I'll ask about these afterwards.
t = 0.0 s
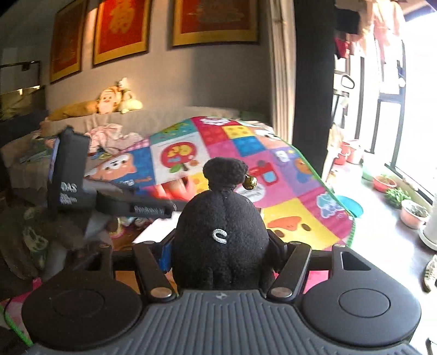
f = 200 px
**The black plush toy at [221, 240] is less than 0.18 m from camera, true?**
yes

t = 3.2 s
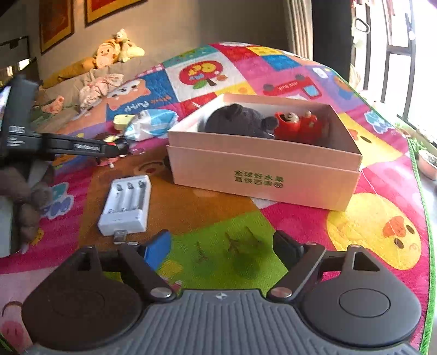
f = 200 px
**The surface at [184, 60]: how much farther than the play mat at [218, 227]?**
~0.394 m

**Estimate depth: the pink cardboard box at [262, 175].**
~0.196 m

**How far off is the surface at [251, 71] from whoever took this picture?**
~0.517 m

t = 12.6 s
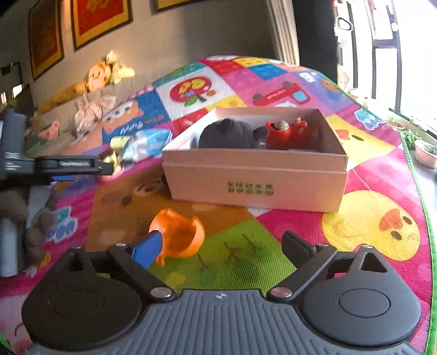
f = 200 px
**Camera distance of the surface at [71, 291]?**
~0.044 m

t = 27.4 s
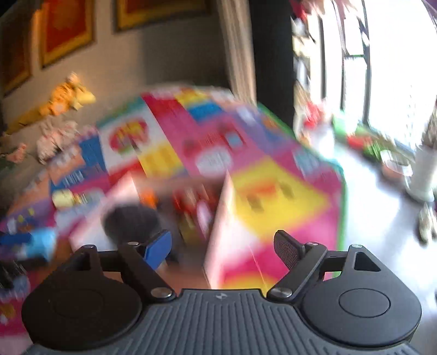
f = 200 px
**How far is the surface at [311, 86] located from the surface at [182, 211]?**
~3.904 m

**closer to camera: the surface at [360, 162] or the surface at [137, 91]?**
the surface at [137, 91]

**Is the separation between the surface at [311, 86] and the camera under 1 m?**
no

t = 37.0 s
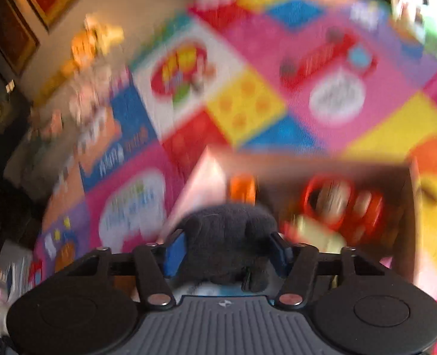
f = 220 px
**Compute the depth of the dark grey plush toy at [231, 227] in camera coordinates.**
~0.128 m

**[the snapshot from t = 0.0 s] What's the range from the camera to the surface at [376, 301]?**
~0.042 m

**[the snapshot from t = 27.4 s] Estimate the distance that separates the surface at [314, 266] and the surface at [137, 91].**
~1.399 m

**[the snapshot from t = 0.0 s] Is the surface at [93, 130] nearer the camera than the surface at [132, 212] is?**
no

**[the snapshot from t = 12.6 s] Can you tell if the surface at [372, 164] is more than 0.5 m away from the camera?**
no

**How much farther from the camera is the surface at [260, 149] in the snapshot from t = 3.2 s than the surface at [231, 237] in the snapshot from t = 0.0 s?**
0.079 m

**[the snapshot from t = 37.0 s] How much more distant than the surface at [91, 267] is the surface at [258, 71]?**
~0.247 m

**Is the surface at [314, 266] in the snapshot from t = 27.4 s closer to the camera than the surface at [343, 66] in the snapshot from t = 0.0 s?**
yes

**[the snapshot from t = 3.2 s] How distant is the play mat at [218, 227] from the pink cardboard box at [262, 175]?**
~0.065 m

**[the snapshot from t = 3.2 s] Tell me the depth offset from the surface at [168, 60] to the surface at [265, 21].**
~0.446 m

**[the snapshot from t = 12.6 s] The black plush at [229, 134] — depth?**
~0.258 m

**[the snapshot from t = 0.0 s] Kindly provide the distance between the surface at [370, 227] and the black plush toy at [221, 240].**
~1.854 m

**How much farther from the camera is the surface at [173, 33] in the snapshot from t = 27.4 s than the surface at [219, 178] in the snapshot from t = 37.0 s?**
0.890 m

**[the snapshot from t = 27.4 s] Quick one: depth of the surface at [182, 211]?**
~0.322 m

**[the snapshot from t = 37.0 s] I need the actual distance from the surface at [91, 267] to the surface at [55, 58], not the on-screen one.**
~2.050 m

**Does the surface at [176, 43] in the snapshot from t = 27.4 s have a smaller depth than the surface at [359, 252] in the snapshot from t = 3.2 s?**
no

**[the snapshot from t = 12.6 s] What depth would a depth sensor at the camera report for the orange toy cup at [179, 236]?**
~0.182 m

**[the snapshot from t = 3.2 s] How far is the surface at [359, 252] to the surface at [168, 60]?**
~0.747 m

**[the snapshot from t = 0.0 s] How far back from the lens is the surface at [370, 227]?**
~1.393 m

